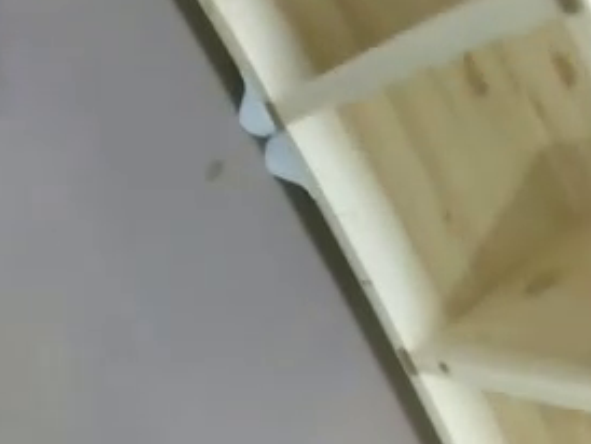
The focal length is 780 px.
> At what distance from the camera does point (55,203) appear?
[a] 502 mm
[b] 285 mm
a
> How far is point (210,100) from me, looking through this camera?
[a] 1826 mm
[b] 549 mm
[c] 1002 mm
b
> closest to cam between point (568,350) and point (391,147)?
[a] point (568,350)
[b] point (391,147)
a
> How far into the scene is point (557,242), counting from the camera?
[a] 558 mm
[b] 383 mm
a
